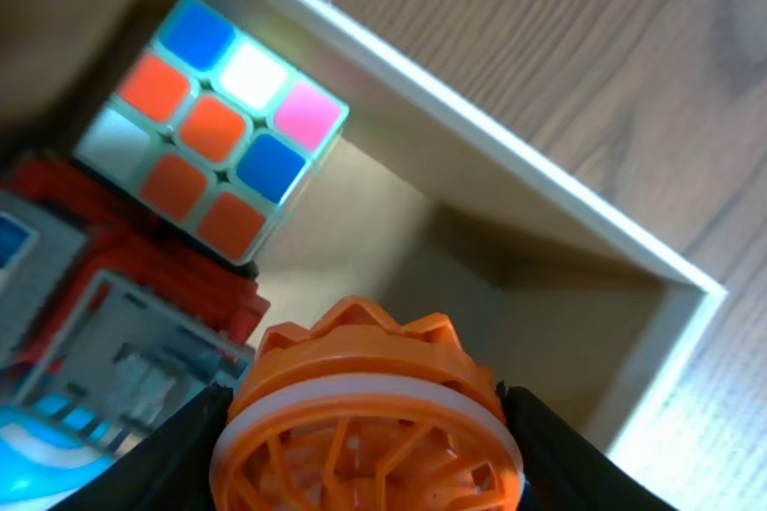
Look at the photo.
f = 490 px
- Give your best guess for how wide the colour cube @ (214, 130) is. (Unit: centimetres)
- Roughly 5.4 centimetres.
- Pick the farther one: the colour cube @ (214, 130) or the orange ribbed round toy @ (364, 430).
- The colour cube.
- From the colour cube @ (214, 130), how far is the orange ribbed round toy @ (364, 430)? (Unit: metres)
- Roughly 0.092 metres.
